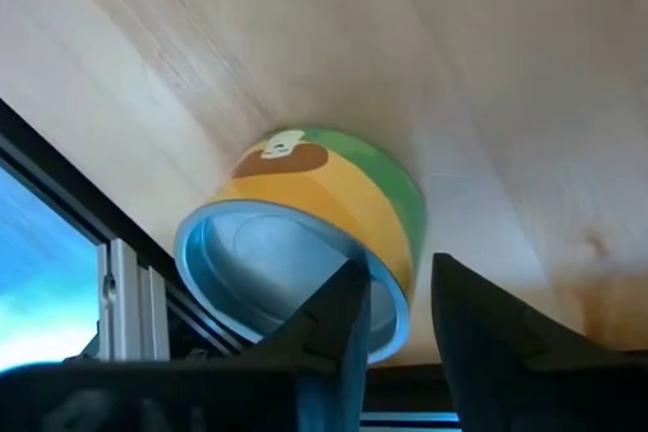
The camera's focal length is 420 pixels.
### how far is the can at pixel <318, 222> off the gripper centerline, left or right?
0.022 metres to the left

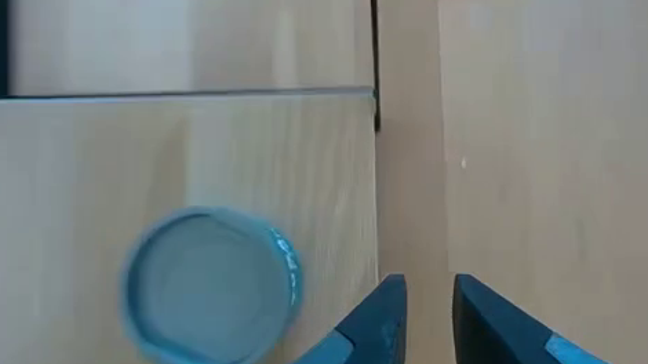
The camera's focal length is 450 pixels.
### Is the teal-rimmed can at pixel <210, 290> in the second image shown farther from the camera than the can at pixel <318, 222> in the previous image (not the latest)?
Yes

